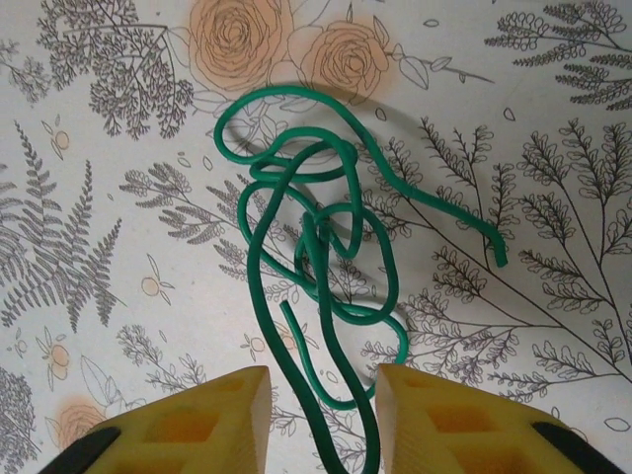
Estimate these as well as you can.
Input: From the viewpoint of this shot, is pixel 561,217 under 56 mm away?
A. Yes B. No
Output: B. No
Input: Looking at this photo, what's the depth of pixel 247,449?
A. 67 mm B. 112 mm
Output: A. 67 mm
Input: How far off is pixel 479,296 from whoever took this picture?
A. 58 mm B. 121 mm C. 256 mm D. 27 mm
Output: B. 121 mm
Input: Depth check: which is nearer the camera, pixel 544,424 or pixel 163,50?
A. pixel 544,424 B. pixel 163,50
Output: A. pixel 544,424
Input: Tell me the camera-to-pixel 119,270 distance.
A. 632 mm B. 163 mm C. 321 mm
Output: B. 163 mm
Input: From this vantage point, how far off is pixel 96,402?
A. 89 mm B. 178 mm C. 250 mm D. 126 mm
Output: B. 178 mm
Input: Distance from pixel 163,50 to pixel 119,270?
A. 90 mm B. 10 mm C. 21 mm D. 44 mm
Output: A. 90 mm
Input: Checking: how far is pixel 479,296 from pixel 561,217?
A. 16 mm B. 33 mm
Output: B. 33 mm
